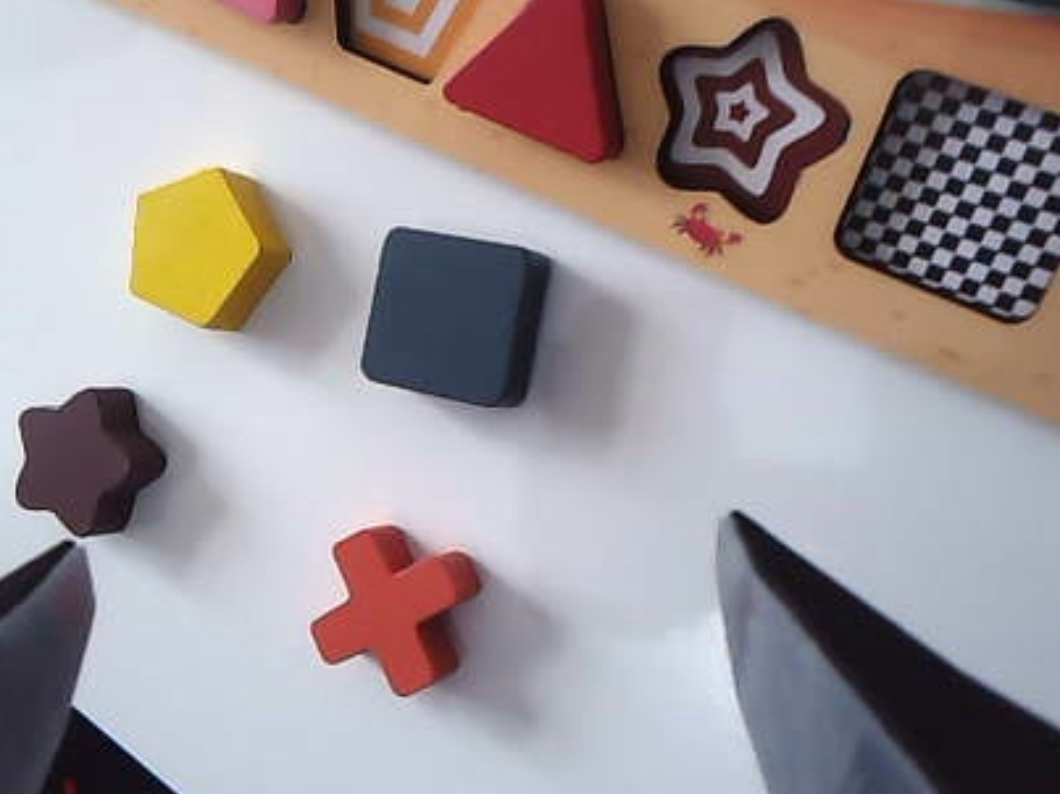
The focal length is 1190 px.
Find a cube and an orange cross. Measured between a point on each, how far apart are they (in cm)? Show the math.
Cube: at (456, 316), depth ≈ 23.6 cm
Orange cross: at (395, 608), depth ≈ 24.5 cm
Gap across the image ≈ 6.1 cm
Depth gap = 24.5 - 23.6 = 0.9 cm
Straight-line distance = sqrt(gap across the image^2 + depth gap^2) = sqrt(6.1^2 + 0.9^2) = 6.2 cm
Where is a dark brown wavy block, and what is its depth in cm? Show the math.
Pixel: (90, 461)
Edge pixels: (92, 387), (92, 535)
Size in the image = 535 - 387 = 148 px
Physical size ≈ 3.4 cm
Distance from the camera = focal length * physical size / size in the image = 1190 * 3.4 / 148 = 27.3 cm
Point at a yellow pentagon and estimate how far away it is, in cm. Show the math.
Pixel: (211, 243)
Edge pixels: (131, 244), (291, 252)
Size in the image = sqrt((291 - 131)^2 + (252 - 244)^2) = 160 px
Physical size ≈ 3.7 cm
Distance from the camera = focal length * physical size / size in the image = 1190 * 3.7 / 160 = 27.5 cm
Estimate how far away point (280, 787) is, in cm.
27.8
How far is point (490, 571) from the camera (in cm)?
25.2
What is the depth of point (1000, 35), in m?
0.190
